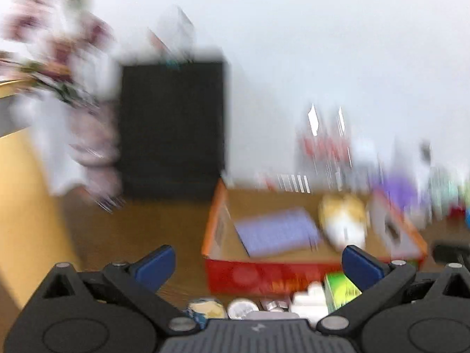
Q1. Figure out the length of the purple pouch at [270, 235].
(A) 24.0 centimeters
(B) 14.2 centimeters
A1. (B)

